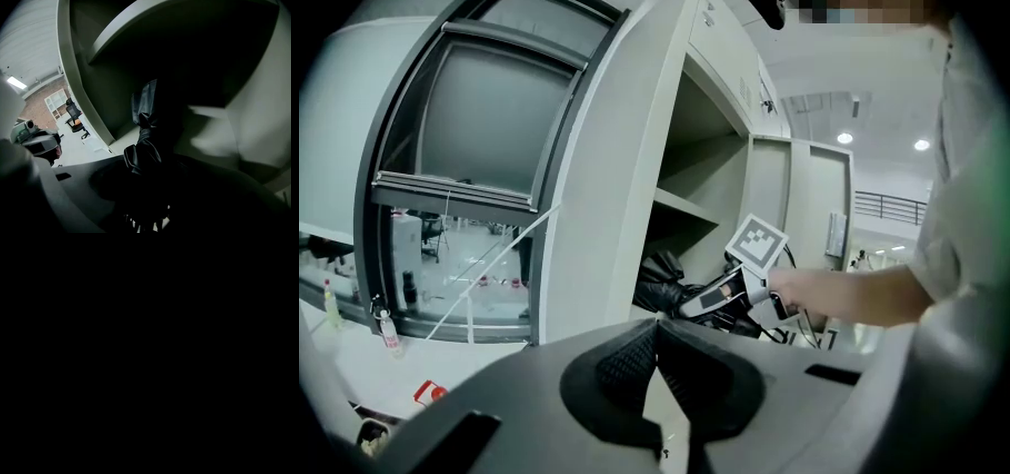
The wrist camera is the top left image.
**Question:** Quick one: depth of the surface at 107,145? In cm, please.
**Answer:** About 17.8 centimetres

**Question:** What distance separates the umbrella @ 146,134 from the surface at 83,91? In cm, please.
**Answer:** About 13.9 centimetres

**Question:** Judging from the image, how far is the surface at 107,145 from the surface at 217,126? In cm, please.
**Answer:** About 27.2 centimetres

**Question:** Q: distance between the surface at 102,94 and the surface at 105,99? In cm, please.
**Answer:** About 1.5 centimetres

